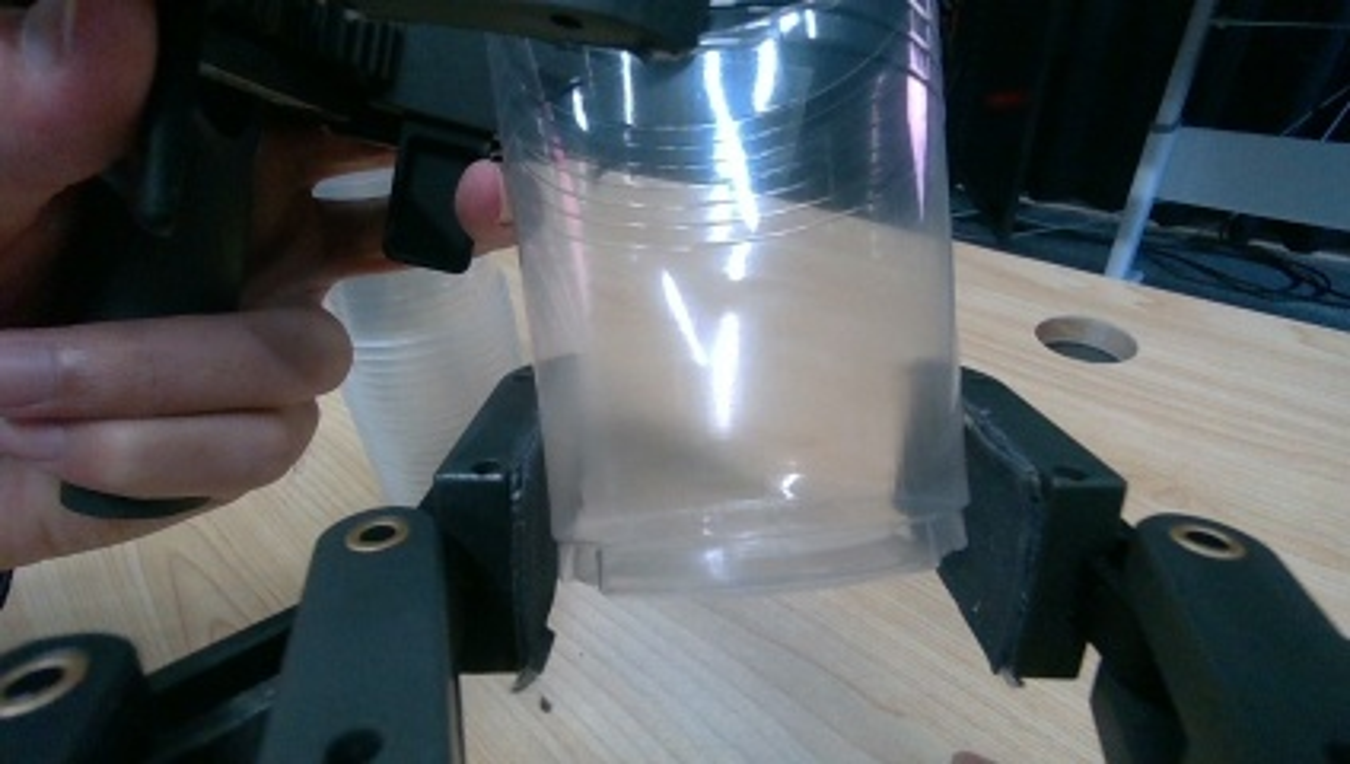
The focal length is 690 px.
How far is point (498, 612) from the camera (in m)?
0.075
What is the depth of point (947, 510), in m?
0.081
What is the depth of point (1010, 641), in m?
0.079
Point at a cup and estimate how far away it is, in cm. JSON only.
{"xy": [733, 304], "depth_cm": 7.5}
